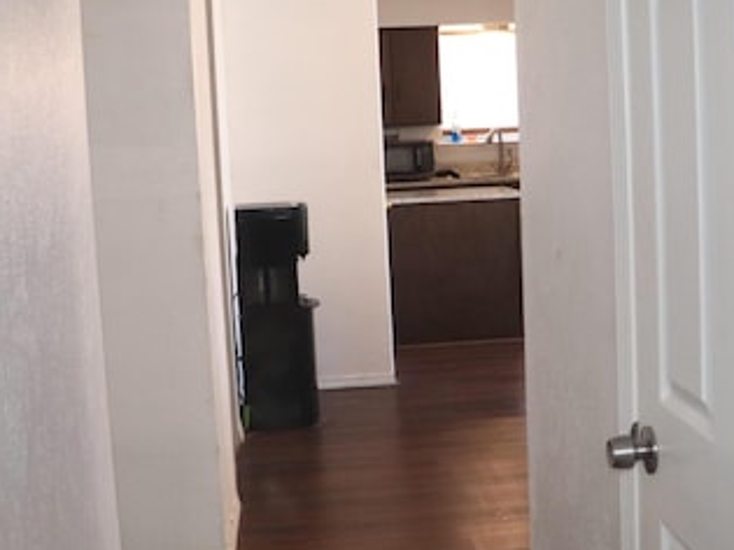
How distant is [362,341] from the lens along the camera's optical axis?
20.3 ft

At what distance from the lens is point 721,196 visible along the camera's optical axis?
1335 mm

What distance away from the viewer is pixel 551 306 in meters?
2.33

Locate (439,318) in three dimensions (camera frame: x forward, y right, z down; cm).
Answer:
(713, 46, 27)

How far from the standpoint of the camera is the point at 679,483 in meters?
1.55

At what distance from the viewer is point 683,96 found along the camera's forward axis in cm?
144

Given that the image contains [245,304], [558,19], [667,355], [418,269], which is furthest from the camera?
[418,269]

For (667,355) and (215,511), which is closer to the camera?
(667,355)

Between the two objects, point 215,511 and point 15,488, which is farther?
point 215,511

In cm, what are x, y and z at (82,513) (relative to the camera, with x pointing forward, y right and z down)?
(228, -56, 47)

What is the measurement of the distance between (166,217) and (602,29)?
2.17 meters

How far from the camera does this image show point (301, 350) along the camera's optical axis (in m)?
5.47

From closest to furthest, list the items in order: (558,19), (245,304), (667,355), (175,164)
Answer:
(667,355)
(558,19)
(175,164)
(245,304)

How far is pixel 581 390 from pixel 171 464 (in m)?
2.04

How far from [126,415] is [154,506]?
0.33 meters

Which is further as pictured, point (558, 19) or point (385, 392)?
point (385, 392)

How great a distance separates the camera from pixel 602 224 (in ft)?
6.33

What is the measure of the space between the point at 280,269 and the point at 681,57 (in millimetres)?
4003

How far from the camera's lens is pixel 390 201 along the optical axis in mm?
7134

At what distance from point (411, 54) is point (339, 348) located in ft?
9.46

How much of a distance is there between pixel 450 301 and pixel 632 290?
214 inches

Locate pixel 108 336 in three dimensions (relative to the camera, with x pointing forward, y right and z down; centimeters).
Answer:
(378, -85, 20)

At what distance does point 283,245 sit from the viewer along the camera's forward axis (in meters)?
5.32
